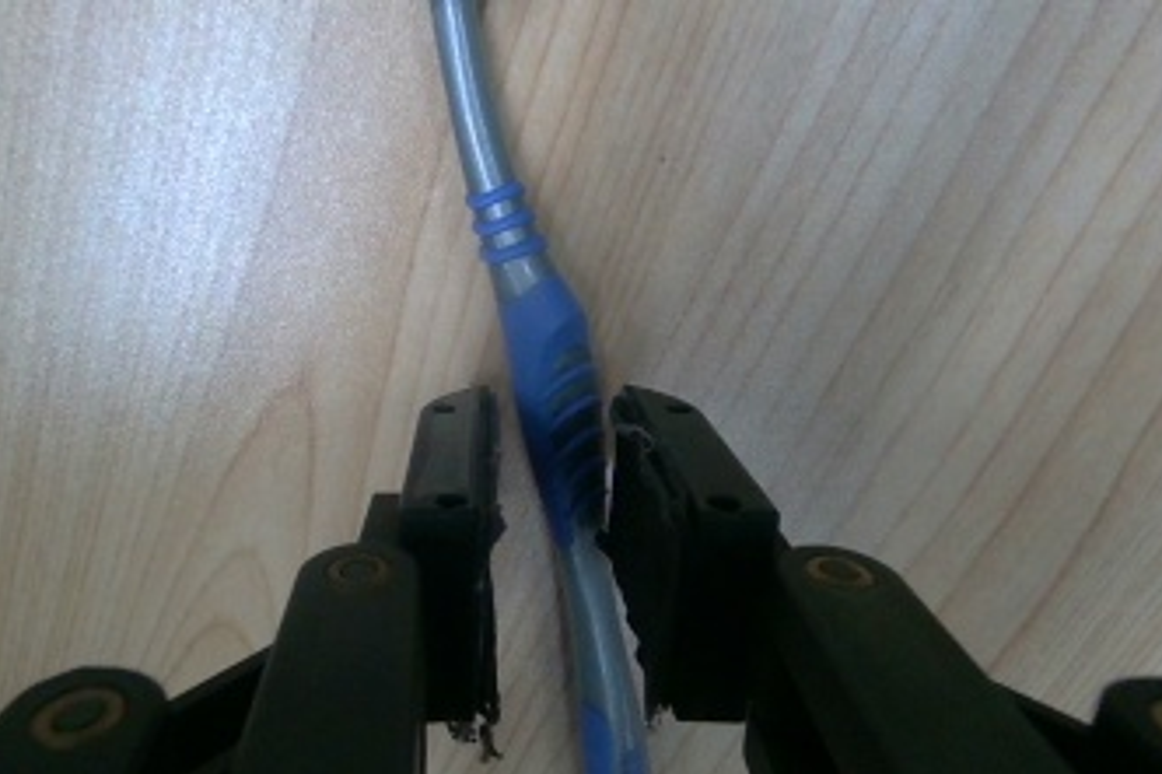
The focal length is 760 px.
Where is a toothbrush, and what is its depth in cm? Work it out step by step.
Position in the image: (561, 394)
Opposite edges: (522, 423), (604, 407)
Size in pixels = √((604 - 522)² + (423 - 407)²) = 84 px
Real size ≈ 1.0 cm
Depth = focal length · real size / size in pixels = 760 · 1.0 / 84 = 9.0 cm
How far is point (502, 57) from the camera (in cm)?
9.7
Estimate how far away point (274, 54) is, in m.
0.097
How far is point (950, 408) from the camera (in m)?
0.114
